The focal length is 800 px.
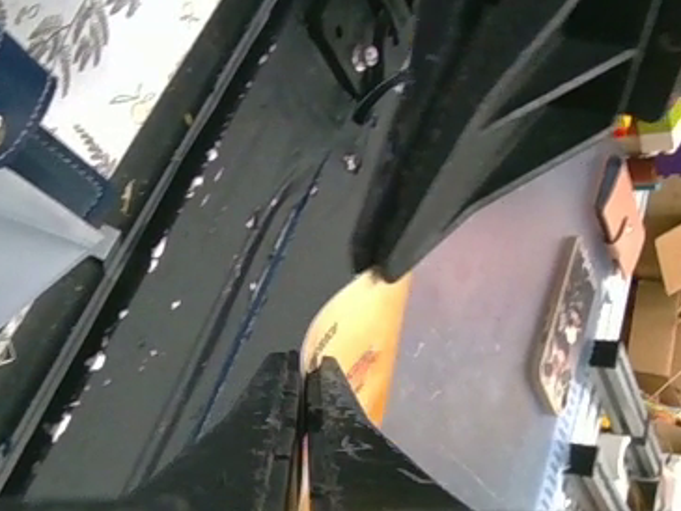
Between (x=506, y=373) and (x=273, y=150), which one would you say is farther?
(x=506, y=373)

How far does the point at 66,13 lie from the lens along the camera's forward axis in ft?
0.896

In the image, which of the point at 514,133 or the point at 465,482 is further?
the point at 465,482

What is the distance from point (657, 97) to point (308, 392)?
0.413 ft

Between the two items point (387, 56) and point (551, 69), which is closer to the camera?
point (551, 69)

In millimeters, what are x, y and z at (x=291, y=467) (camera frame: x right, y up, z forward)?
(-6, -26, 96)

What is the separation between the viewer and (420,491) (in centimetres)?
8.4

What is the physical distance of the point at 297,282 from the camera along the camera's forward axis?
0.382 meters

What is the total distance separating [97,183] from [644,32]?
15.3 centimetres

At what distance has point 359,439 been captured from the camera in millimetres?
99

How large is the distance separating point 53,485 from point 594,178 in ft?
2.039

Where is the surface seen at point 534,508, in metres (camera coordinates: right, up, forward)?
(0.157, -0.206, 0.653)

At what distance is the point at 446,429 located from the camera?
519 mm

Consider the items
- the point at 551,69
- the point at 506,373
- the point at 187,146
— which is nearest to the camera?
the point at 551,69

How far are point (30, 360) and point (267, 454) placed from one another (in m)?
0.198

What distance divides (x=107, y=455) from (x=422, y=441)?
245mm

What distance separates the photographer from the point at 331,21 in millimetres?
391

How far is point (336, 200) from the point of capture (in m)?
0.406

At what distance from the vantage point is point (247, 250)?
1.163ft

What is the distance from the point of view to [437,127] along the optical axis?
16.6 cm

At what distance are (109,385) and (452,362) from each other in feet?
0.918

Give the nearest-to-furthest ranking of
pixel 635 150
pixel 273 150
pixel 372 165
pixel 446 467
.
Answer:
pixel 273 150 < pixel 372 165 < pixel 446 467 < pixel 635 150

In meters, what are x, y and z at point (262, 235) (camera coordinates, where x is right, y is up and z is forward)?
(-0.036, 0.009, 0.362)
